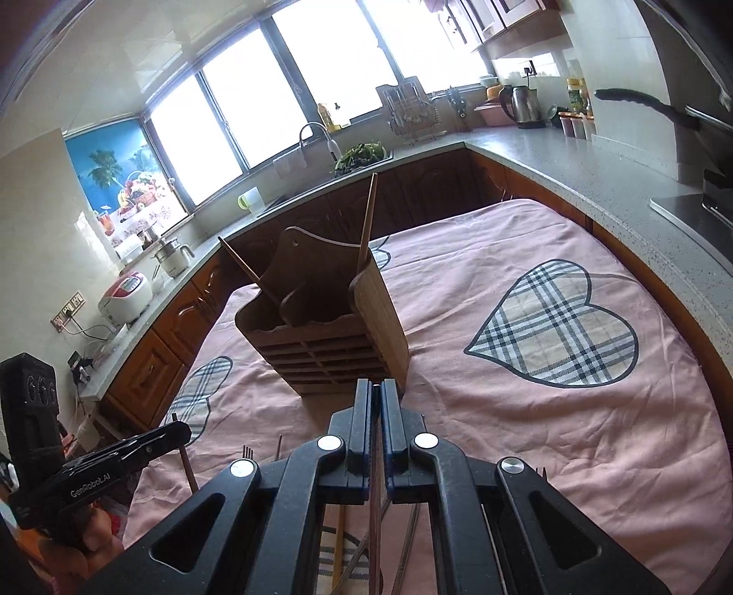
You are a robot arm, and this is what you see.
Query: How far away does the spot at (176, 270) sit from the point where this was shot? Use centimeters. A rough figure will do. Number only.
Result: 126
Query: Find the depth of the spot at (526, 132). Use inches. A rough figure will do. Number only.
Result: 35
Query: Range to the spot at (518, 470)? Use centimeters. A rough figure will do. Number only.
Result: 6
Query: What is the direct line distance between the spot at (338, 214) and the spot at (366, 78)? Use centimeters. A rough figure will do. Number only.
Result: 110
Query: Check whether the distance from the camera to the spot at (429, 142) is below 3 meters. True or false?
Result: true
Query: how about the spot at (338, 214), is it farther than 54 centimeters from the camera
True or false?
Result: true
